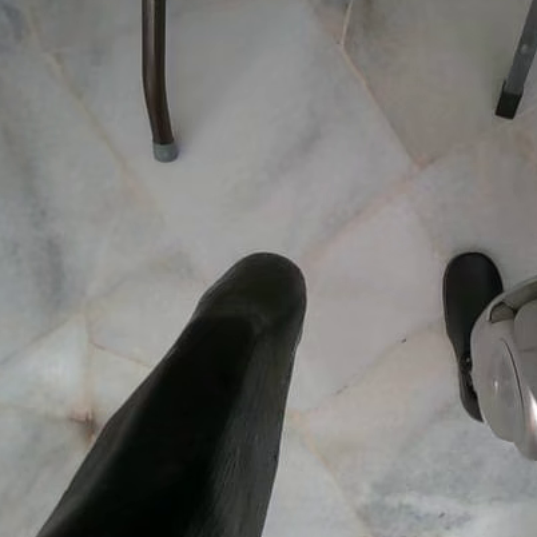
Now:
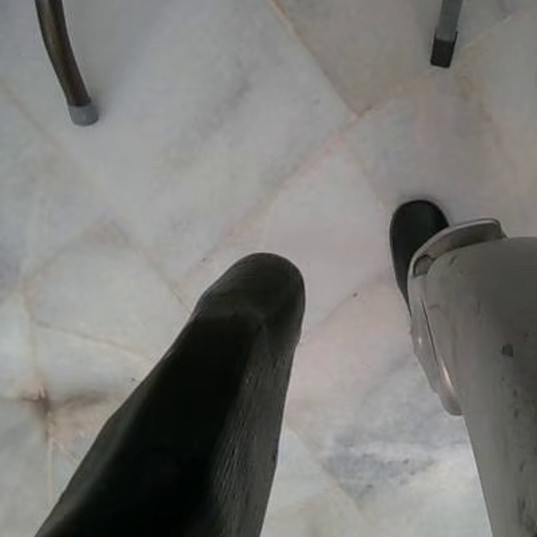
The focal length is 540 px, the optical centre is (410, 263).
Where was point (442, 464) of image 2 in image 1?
[479, 520]
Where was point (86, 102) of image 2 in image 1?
[169, 140]
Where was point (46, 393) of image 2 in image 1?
[92, 415]
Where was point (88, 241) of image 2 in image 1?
[153, 269]
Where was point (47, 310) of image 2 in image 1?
[105, 333]
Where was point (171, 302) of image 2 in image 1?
hidden
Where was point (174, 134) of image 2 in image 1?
[245, 174]
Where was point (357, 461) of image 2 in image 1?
[392, 511]
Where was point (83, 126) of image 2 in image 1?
[163, 162]
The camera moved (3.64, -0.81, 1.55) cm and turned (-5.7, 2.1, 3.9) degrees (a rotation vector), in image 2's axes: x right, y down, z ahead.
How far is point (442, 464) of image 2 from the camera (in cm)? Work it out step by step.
Match in image 1: (479, 520)
Lens distortion: small
Without the rotation = (479, 520) rotated by (5.7, -2.1, -3.9) degrees = (471, 452)
Parallax in x = 471 - 442 = 29 px
Pixels from centre = 471 - 410 = 61 px
Depth = (focal length * move right - pixels from centre * move ahead) / parallax = (540 * 3.64 - 61 * 1.55) / 29 = (1965.6 - 94.55) / 29 = 1871.05 / 29 = 64.5 cm
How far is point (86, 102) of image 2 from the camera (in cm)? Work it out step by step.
Match in image 1: (169, 140)
Lens distortion: too large to triangulate
Depth ≈ 54.3 cm
